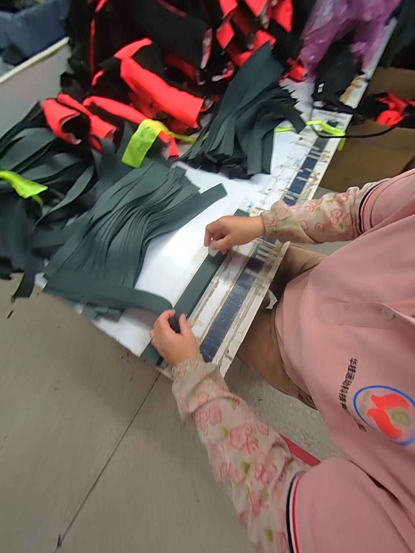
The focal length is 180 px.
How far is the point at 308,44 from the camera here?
2.109 feet

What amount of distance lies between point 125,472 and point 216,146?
1.450 meters

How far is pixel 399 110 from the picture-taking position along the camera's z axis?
1.127 meters

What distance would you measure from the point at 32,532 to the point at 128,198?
1.557 m

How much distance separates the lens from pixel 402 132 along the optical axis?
96.3cm

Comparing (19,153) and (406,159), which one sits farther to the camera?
(406,159)

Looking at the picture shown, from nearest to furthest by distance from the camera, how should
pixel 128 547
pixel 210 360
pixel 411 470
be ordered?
pixel 411 470 → pixel 210 360 → pixel 128 547

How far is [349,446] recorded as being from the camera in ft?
0.633

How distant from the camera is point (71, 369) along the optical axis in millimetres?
1031

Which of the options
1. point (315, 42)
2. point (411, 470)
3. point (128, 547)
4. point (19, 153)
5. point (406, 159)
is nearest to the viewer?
point (411, 470)

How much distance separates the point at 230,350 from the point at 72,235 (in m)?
0.506

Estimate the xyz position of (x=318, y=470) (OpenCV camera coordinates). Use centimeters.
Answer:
(12.2, 21.4, 19.7)

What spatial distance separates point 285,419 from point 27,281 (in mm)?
1240

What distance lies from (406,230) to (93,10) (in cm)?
90.3

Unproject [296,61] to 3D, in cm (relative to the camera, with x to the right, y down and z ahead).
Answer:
(33.4, -80.9, 67.3)

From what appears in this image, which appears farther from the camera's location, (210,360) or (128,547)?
(128,547)

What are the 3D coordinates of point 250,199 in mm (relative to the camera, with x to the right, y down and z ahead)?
(133, -235, 546)

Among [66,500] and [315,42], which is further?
[66,500]

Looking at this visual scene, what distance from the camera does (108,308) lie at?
41.9 centimetres

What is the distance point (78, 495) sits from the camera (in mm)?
862

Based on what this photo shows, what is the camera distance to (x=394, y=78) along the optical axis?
1093 millimetres

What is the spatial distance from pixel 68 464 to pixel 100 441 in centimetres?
18.0

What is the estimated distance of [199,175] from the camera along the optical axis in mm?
588
